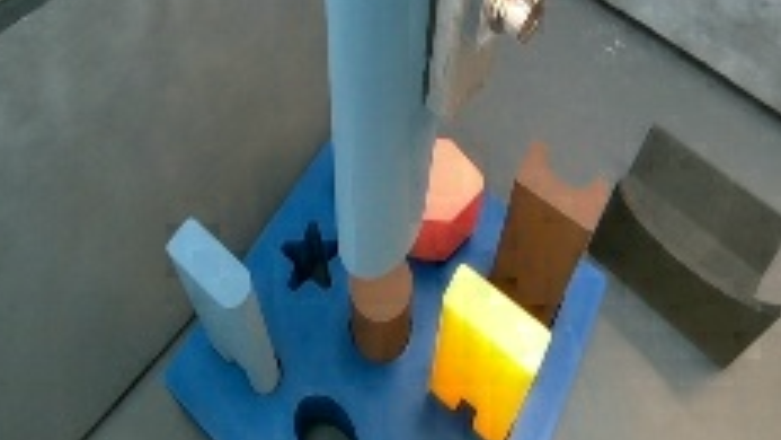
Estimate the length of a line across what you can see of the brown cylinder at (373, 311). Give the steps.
Physical size ~ 3.6 cm
Edges: (353, 311), (410, 311)
Size in pixels = 410 - 353 = 57 px
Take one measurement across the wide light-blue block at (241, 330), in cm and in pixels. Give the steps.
Physical size ~ 10.9 cm
Edges: (187, 221), (272, 391)
Size in pixels = sqrt((272 - 187)**2 + (391 - 221)**2) = 190 px
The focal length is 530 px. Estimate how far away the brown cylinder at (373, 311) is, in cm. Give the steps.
Distance from the camera = focal length * physical size / size in pixels = 530 * 3.6 / 57 = 33.5 cm
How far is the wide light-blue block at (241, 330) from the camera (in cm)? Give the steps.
Distance from the camera = focal length * physical size / size in pixels = 530 * 10.9 / 190 = 30.4 cm
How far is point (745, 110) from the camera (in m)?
0.527
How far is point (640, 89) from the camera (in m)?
0.541
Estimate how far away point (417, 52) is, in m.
0.133
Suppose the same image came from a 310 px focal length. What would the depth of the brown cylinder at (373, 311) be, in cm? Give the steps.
Distance from the camera = focal length * physical size / size in pixels = 310 * 3.6 / 57 = 19.6 cm
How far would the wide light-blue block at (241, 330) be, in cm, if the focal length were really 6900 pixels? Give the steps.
Distance from the camera = focal length * physical size / size in pixels = 6900 * 10.9 / 190 = 395.8 cm
